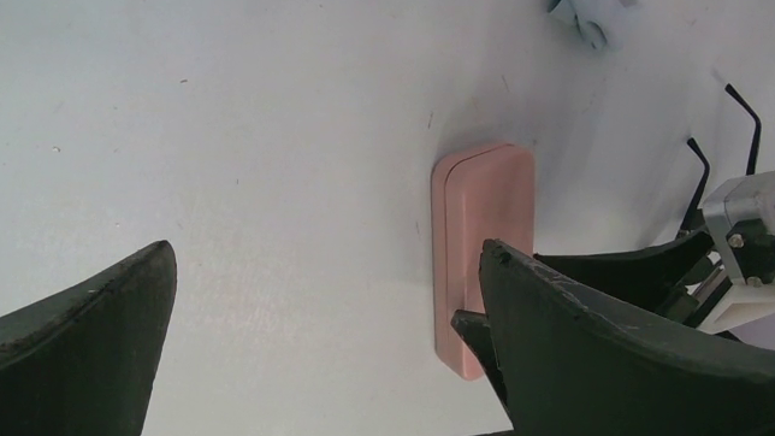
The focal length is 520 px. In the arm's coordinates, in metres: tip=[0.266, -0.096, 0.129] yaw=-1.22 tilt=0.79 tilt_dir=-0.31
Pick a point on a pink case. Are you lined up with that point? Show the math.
Pink case: at (484, 177)
Going straight down, the gripper lands at: (196, 168)
Error right in the image ~ 0.165 m
Error up in the image ~ -0.022 m
Image right, in the arm's axes = (cos(yaw), sin(yaw)) = (cos(-1.22), sin(-1.22)) = (0.344, -0.939)
Image up, in the arm's axes = (-sin(yaw), cos(yaw)) = (0.939, 0.344)
Move = error right * image right + error up * image up = 0.165 * (0.344, -0.939) + (-0.022) * (0.939, 0.344) = (0.036, -0.163) m
Target = tip + move = (0.266, -0.096) + (0.036, -0.163) = (0.302, -0.259) m
Length of the move = sqrt(0.036**2 + (-0.163)**2) = 0.167 m
Lined up (within 0.02 m)? 0.167 >= 0.02, so no
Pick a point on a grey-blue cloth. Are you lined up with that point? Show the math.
Grey-blue cloth: at (586, 5)
Going straight down, the gripper lands at: (196, 168)
Error right in the image ~ 0.259 m
Error up in the image ~ 0.079 m
Image right, in the arm's axes = (cos(yaw), sin(yaw)) = (cos(-1.22), sin(-1.22)) = (0.344, -0.939)
Image up, in the arm's axes = (-sin(yaw), cos(yaw)) = (0.939, 0.344)
Move = error right * image right + error up * image up = 0.259 * (0.344, -0.939) + 0.079 * (0.939, 0.344) = (0.163, -0.216) m
Target = tip + move = (0.266, -0.096) + (0.163, -0.216) = (0.429, -0.312) m
Length of the move = sqrt(0.163**2 + (-0.216)**2) = 0.271 m
Lined up (within 0.02 m)? 0.271 >= 0.02, so no
